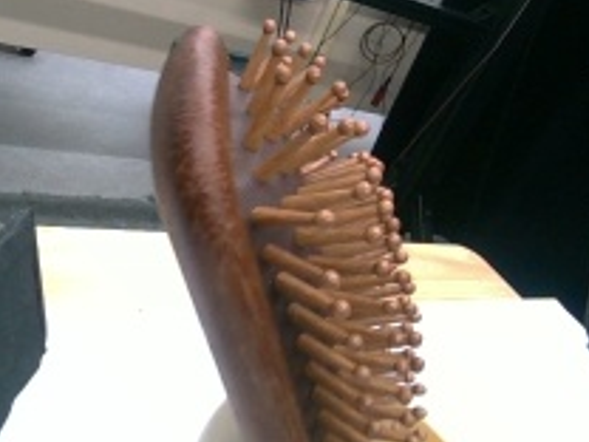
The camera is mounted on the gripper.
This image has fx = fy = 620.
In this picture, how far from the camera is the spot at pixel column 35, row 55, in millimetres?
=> 1944 mm.
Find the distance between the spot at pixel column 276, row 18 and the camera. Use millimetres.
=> It's about 1451 mm away.
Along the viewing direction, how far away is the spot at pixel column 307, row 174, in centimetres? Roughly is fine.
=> 11 cm from the camera.
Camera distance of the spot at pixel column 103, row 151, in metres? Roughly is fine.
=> Depth: 1.65 m.
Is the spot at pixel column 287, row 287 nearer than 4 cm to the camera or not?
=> no
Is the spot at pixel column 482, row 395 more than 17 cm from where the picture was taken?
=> yes
